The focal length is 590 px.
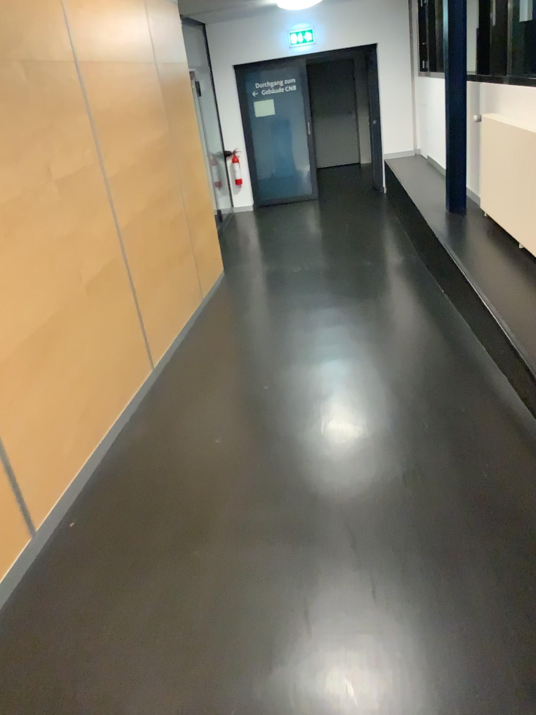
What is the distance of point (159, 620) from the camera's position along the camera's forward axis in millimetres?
1853

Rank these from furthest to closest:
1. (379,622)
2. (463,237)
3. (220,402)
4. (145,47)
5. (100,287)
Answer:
(463,237) → (145,47) → (220,402) → (100,287) → (379,622)

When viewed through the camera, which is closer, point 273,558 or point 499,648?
point 499,648

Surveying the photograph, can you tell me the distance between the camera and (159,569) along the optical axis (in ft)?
6.81

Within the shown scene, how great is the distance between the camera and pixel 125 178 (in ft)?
11.7

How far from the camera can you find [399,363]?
3.51 meters

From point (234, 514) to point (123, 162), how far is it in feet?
7.40

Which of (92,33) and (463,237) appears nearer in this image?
(92,33)

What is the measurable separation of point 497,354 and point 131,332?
2.05 m

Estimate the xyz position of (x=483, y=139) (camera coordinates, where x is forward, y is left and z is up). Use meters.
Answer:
(4.54, -1.65, 1.60)

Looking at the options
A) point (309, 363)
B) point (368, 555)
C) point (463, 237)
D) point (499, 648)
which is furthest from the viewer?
point (463, 237)

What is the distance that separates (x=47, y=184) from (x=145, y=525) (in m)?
1.51

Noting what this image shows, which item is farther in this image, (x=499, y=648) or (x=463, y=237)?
(x=463, y=237)

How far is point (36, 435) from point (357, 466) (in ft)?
4.31

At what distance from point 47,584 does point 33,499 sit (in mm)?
320

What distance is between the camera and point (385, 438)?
2.72 meters

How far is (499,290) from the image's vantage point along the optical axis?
358 cm

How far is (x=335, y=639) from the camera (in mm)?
1689

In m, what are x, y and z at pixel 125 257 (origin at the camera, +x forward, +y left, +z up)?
(3.49, 0.83, 0.54)

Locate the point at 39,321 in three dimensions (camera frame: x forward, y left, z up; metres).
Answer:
(2.40, 0.92, 0.12)

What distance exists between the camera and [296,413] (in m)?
3.08

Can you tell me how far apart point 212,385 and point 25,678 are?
6.71ft

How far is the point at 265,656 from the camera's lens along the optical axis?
65.7 inches
